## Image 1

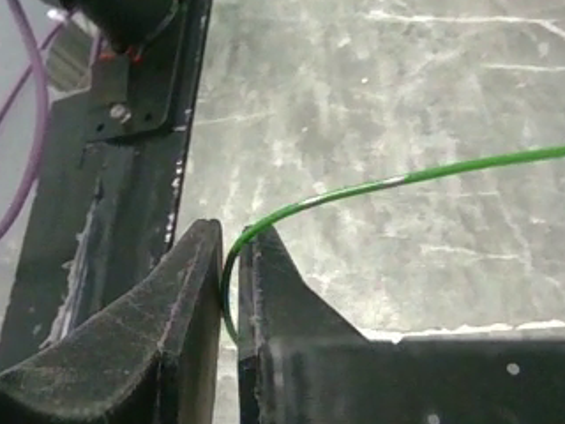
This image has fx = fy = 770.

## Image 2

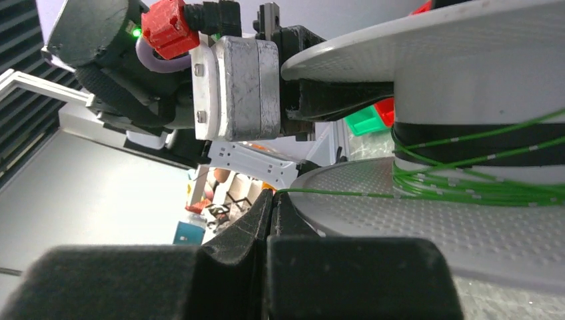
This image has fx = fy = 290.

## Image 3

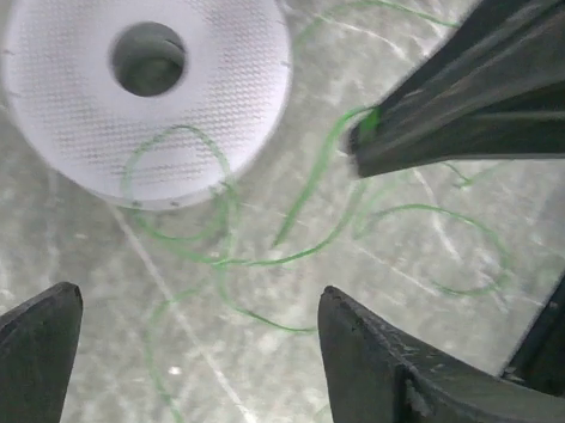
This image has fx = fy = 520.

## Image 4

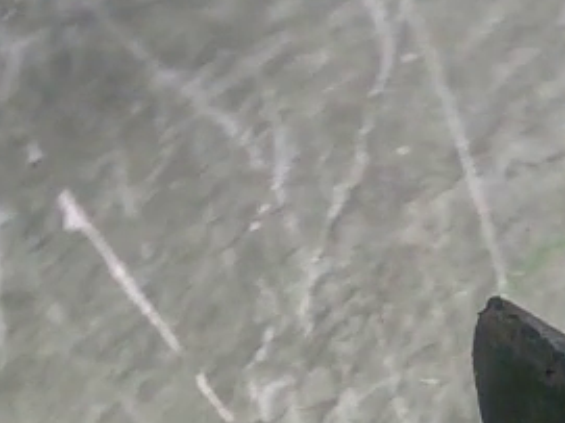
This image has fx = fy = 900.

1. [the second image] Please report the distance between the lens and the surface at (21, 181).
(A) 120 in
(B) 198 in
A
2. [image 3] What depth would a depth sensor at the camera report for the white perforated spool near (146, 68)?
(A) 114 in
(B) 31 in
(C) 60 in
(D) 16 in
D
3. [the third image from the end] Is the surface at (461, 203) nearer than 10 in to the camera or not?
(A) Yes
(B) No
A
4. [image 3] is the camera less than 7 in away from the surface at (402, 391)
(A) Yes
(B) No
A
